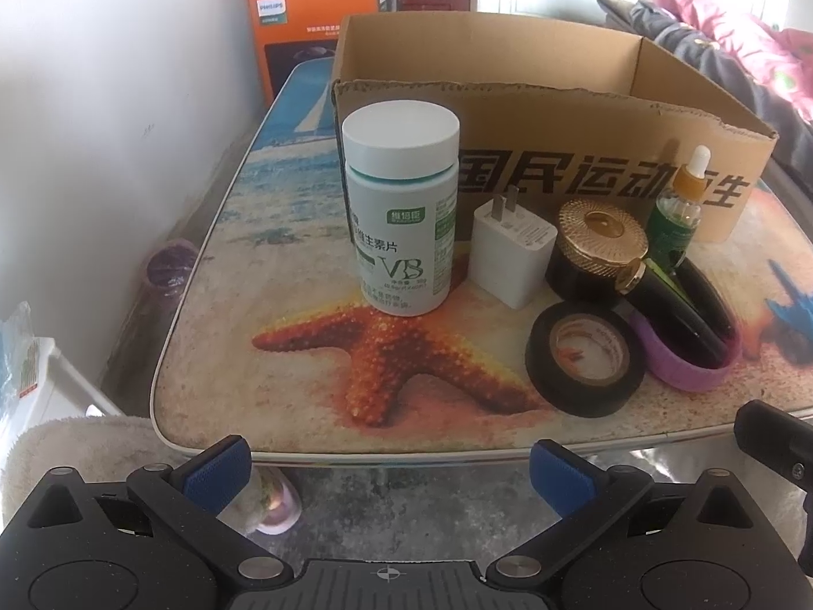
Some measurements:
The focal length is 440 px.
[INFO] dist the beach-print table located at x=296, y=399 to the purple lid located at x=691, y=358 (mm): 216
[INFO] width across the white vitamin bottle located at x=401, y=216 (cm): 5
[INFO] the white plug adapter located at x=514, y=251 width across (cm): 5
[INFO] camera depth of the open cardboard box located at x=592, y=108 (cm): 20
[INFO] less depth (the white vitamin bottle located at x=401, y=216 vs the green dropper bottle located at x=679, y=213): white vitamin bottle
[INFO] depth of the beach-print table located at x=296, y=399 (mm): 219
